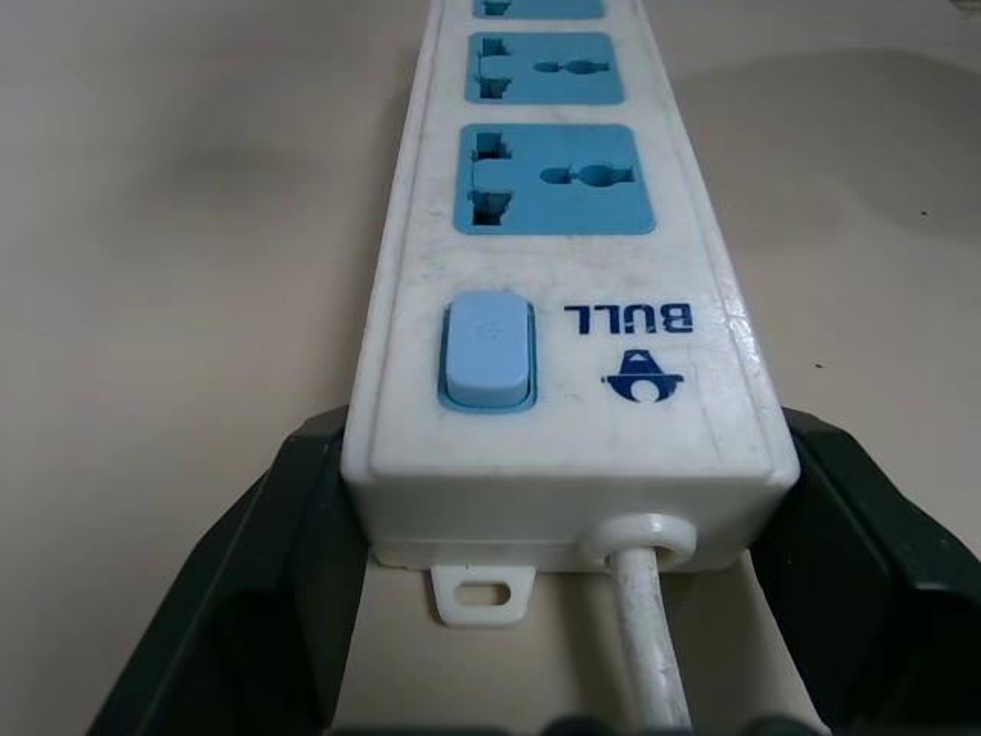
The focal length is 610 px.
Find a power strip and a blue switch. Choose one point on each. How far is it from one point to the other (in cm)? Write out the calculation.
Power strip: at (563, 407), depth ≈ 7.8 cm
Blue switch: at (488, 341), depth ≈ 8.0 cm
Offset across the image ≈ 1.3 cm
Depth offset = 8.0 - 7.8 = 0.2 cm
Distance = √(offset across the image² + depth offset²) = √(1.3² + 0.2²) = 1.3 cm
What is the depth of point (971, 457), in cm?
10.9
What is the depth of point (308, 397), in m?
0.119
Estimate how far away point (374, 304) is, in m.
0.090
